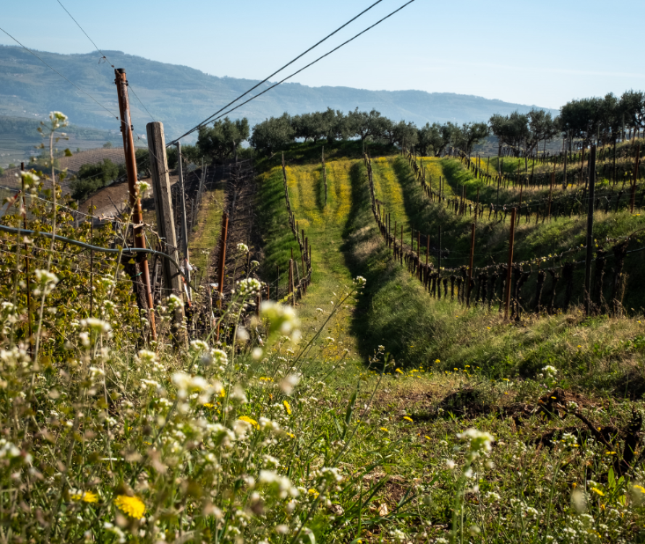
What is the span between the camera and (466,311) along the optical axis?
11.5 meters

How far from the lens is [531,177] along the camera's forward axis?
87.1ft

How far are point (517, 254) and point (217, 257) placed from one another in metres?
16.3

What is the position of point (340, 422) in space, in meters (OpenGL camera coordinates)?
(0.14, -1.19, -3.70)

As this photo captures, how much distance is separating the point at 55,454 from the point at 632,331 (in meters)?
7.28

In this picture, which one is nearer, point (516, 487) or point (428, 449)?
point (516, 487)

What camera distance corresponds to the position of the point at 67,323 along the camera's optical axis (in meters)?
3.74

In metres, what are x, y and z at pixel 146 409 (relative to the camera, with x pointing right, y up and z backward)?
(-0.63, -0.49, -1.67)

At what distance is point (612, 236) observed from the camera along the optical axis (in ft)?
45.2

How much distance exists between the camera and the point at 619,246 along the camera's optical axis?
9.66 metres

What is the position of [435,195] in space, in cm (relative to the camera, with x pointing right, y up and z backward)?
(743, 502, -3084)

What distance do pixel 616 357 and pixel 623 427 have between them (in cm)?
251

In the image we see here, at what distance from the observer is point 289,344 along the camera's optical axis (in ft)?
11.7

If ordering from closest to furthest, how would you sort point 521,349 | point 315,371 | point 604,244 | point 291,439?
1. point 291,439
2. point 315,371
3. point 521,349
4. point 604,244

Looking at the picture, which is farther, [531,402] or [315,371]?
[315,371]

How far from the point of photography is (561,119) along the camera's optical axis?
1884 inches

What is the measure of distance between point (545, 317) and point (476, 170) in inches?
1181

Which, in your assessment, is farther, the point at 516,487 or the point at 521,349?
the point at 521,349

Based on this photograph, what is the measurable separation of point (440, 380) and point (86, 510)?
20.7ft

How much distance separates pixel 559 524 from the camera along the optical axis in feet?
8.45

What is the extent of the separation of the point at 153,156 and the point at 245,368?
4.34m

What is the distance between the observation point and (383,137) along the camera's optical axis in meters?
64.6

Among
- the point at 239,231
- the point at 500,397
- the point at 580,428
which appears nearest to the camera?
the point at 580,428
